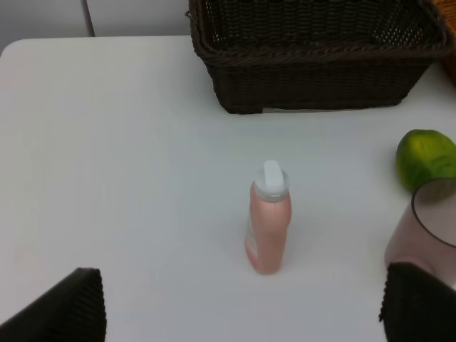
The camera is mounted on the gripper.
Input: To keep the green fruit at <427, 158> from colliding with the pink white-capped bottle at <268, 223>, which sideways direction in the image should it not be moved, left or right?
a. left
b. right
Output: a.
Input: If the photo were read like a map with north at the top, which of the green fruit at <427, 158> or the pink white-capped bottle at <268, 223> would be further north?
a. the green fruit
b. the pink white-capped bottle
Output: a.
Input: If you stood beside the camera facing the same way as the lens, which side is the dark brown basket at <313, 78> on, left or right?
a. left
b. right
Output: b.
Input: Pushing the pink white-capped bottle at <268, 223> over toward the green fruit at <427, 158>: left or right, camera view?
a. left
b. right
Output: b.
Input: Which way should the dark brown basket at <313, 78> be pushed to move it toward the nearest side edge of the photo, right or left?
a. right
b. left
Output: a.
